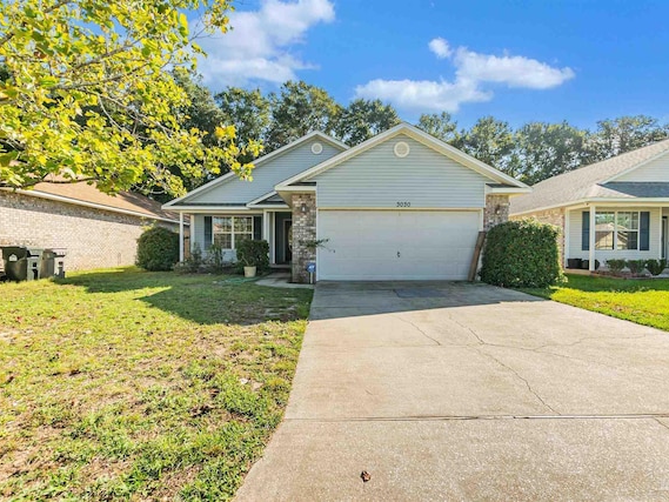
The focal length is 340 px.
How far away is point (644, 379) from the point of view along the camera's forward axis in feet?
11.7

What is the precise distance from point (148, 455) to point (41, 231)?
602 inches

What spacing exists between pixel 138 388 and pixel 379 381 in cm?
237

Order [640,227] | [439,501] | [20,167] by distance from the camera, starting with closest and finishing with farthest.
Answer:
[439,501] < [20,167] < [640,227]

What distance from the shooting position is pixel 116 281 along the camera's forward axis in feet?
37.0

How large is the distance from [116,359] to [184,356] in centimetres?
78

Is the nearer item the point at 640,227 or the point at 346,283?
the point at 346,283

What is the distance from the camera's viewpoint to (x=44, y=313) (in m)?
6.42

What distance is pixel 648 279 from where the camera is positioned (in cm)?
1189

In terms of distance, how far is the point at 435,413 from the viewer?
2880mm

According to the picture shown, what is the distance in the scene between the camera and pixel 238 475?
2.09m

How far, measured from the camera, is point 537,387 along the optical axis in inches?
133

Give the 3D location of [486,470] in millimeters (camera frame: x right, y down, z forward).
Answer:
(958, 1388, 2161)

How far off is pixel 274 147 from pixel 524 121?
29217 millimetres

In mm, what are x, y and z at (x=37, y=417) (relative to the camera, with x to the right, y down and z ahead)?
(-2402, 1348, 2768)

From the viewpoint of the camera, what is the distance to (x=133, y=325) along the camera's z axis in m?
5.66

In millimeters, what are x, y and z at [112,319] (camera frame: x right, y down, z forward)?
(-3918, 1201, 6042)

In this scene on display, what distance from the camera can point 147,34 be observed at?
14.3 feet

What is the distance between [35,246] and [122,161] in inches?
473

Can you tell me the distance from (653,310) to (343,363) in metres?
6.66

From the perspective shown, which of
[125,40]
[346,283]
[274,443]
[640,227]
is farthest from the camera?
[640,227]

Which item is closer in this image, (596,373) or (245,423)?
(245,423)

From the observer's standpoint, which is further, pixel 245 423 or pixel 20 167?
pixel 20 167
